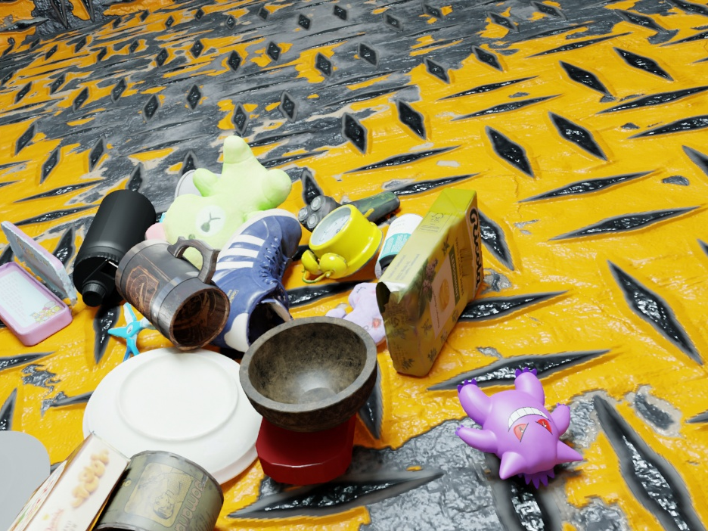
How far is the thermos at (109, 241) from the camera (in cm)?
96.3
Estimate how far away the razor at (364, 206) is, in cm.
93.2
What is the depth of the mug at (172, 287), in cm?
72.9
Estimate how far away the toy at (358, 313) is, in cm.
76.9
